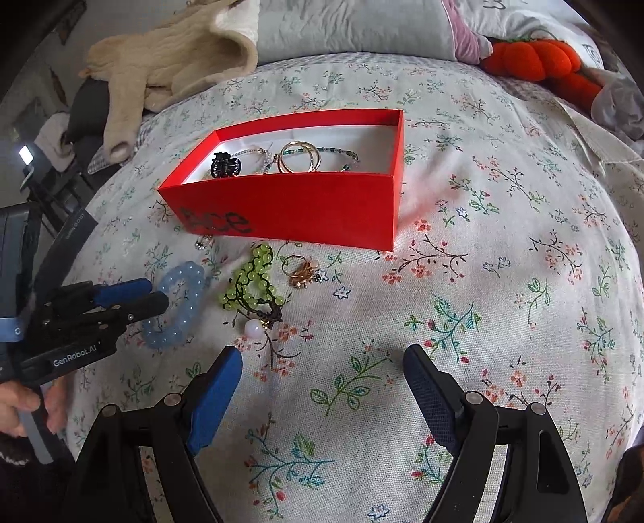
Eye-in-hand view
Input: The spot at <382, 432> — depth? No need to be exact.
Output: Looks like 10 cm.
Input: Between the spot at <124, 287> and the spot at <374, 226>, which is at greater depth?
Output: The spot at <124, 287> is deeper.
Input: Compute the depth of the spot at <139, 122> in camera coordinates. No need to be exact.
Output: That's 56 cm.
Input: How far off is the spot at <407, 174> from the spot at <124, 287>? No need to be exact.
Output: Roughly 27 cm in a straight line.
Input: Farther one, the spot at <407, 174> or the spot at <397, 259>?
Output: Probably the spot at <407, 174>.
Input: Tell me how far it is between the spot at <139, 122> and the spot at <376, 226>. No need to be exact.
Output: That's roughly 97 cm.
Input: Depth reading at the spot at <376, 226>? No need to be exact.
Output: Roughly 13 cm.
